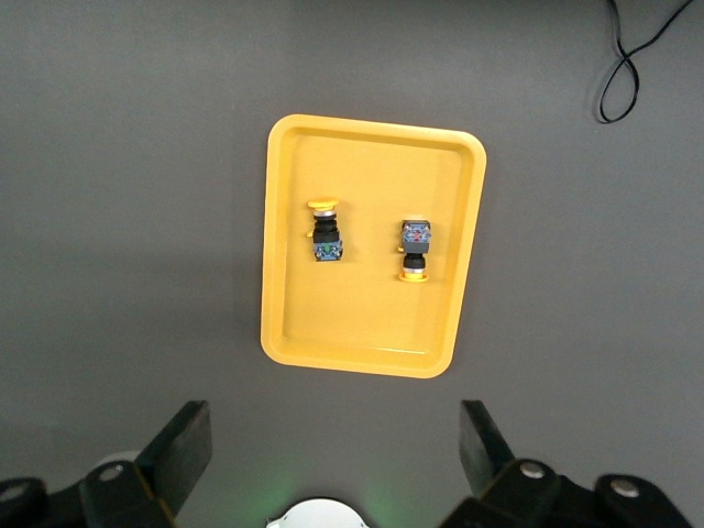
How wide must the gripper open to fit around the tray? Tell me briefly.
It's about 26.6 cm across.

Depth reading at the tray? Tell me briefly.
60.3 cm, roughly.

